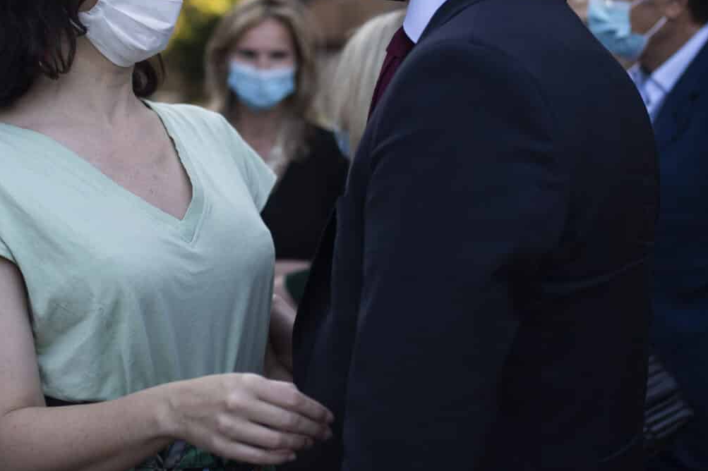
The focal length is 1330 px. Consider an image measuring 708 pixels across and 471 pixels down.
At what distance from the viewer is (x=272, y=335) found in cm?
271

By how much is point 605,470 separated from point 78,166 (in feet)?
3.35

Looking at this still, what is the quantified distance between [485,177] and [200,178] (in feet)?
3.00

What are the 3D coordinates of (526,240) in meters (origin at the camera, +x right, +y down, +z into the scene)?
(0.22, 0.01, 1.75)

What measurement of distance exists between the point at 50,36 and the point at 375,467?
41.3 inches

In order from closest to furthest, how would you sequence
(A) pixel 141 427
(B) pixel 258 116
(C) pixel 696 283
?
(A) pixel 141 427
(C) pixel 696 283
(B) pixel 258 116

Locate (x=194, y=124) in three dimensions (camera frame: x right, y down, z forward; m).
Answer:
(-0.33, -0.23, 2.71)

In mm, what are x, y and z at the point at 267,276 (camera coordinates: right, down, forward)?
(-167, 78, 2570)

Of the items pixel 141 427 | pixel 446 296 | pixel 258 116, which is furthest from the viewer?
pixel 258 116

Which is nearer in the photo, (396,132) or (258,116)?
(396,132)

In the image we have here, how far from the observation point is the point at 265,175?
2824 mm

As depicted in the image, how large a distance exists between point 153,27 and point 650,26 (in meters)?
2.14

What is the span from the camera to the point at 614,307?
1938 mm

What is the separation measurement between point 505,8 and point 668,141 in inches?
76.5

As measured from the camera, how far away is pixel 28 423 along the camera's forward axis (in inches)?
84.4

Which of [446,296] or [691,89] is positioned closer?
[446,296]

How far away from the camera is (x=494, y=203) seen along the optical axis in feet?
5.70

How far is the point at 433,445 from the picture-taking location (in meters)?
1.74

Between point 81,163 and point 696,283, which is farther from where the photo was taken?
point 696,283

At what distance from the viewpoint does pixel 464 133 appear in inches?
69.1

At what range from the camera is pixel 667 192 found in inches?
143

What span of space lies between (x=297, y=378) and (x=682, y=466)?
179 centimetres

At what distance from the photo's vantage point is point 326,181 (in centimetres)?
498
